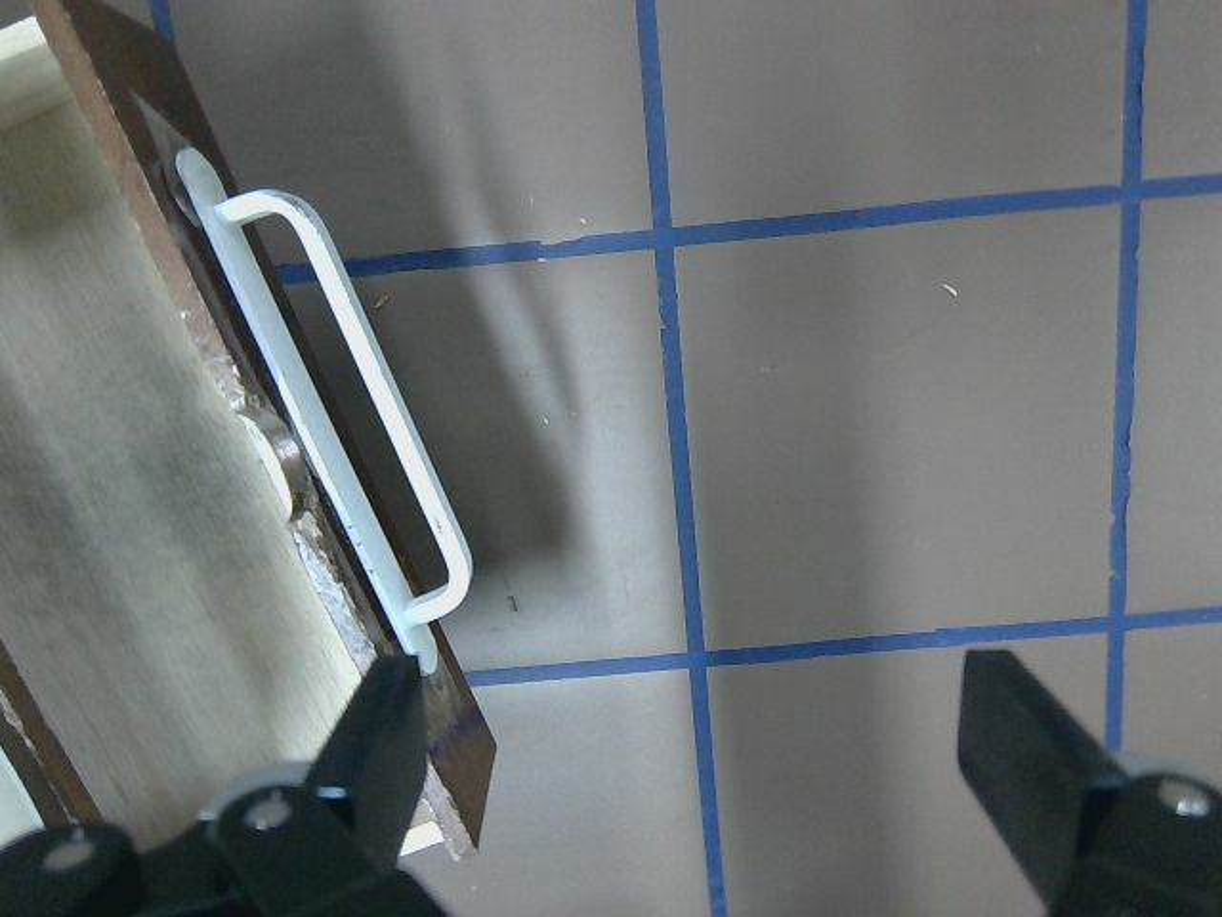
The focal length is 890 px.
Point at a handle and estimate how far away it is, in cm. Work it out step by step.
Pixel: (222, 214)
Endpoints: (248, 193), (442, 613)
Apparent size = sqrt((442 - 248)^2 + (613 - 193)^2) = 463 px
True size ≈ 16.9 cm
Distance = focal length * true size / apparent size = 890 * 16.9 / 463 = 32.5 cm
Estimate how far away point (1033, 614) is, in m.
0.509
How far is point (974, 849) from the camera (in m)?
0.543
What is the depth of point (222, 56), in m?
0.445
